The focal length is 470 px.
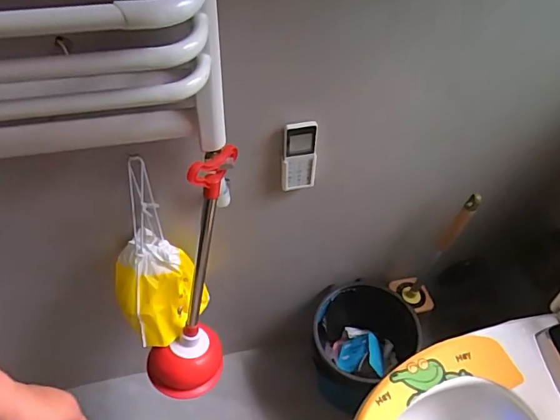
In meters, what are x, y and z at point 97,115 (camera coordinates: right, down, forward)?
(-0.241, -0.125, 0.615)

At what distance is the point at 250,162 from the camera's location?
843 millimetres

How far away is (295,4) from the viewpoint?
69.6cm

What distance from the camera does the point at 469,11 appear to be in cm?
73.3

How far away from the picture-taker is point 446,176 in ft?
3.42

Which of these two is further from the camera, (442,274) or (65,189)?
(442,274)

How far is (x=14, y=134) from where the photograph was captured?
616 millimetres

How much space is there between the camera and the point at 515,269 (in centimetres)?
134.4

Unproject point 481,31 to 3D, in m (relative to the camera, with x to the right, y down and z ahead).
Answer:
(0.353, -0.312, 0.817)

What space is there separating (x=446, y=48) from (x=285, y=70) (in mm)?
280

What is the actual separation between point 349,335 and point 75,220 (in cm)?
75.8

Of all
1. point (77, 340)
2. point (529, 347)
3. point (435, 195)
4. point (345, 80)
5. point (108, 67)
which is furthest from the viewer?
point (77, 340)

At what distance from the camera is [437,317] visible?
1466 millimetres

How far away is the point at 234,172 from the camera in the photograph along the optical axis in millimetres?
872

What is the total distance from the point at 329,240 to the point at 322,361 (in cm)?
28.1

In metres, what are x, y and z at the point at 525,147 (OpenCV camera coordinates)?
(0.539, -0.136, 1.023)

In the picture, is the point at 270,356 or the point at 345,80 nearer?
the point at 345,80

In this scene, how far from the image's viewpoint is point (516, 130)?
99.6cm

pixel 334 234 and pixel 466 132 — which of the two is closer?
pixel 466 132

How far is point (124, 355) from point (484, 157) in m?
1.01

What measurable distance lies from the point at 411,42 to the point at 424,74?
9.4 centimetres

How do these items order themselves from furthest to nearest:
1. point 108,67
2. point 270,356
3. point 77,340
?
point 270,356
point 77,340
point 108,67

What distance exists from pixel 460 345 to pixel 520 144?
452 mm
